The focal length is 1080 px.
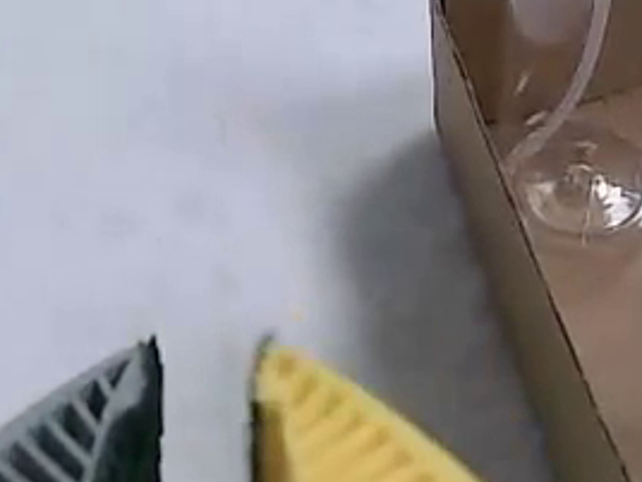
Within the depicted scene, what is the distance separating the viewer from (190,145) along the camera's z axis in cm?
29.4

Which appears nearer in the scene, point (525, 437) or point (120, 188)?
point (525, 437)

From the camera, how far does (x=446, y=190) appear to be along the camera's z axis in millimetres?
276

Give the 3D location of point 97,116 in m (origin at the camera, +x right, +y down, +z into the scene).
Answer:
(-0.064, -0.036, 0.304)

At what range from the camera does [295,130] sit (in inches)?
11.55

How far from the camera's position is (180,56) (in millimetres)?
316

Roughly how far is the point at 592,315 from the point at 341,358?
5.7cm

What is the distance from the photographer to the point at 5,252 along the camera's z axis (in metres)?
0.28

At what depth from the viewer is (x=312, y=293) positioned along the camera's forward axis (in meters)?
0.26

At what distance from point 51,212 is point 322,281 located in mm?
77

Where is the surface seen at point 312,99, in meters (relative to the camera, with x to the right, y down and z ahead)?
(-0.002, -0.039, 0.300)

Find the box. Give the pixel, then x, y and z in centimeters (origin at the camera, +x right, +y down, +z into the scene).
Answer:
[530,298], at (4.0, 1.1, 21.3)

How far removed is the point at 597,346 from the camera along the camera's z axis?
24.6 cm

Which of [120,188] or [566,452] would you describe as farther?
[120,188]

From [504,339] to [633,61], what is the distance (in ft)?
0.22

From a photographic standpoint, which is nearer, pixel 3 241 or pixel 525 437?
pixel 525 437

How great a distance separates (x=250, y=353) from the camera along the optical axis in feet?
0.82

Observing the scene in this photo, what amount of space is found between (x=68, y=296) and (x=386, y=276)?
79mm
